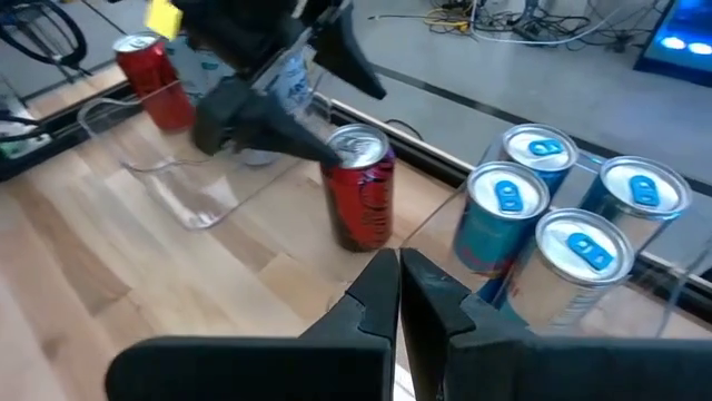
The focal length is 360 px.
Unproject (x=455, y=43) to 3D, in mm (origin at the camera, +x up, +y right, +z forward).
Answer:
(1033, 621, 2378)

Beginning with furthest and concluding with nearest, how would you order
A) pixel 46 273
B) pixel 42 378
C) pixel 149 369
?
1. pixel 46 273
2. pixel 42 378
3. pixel 149 369

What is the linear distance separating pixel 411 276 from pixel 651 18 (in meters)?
2.856

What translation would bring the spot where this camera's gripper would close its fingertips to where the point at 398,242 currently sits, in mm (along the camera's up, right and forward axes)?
(-25, 29, 274)

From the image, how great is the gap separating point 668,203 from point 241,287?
349 mm

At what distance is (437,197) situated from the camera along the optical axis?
42.0 centimetres

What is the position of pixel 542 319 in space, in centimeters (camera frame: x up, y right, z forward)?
(-7.9, 12.1, 24.2)

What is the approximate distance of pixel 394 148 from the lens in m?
0.464

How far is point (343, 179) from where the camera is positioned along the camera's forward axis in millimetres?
297

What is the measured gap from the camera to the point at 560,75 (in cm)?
206.2

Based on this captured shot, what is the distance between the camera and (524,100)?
6.320ft

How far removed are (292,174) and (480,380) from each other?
42.7 cm

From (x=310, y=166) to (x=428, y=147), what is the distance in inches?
5.96

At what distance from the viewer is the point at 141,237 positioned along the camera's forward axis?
1.333 feet

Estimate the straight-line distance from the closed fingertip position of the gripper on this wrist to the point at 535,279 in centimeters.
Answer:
15.7

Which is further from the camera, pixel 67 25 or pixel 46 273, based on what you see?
pixel 67 25

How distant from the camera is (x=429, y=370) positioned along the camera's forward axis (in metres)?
0.072

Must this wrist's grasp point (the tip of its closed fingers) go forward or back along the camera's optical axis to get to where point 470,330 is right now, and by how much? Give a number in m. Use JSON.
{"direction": "back", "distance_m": 0.048}

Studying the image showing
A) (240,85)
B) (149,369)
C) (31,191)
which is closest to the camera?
(149,369)

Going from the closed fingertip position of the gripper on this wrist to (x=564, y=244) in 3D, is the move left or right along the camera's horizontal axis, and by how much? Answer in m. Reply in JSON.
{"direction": "right", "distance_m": 0.109}

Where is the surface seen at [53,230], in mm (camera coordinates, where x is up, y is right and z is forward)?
(-34, -360, 421)

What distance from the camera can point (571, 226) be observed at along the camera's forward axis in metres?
0.219

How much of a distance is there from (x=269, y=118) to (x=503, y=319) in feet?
0.703

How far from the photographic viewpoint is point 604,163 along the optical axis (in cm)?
24.9

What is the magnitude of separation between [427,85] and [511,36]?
0.819 metres

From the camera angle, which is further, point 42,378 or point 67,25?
point 67,25

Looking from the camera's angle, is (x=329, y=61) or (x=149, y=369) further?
(x=329, y=61)
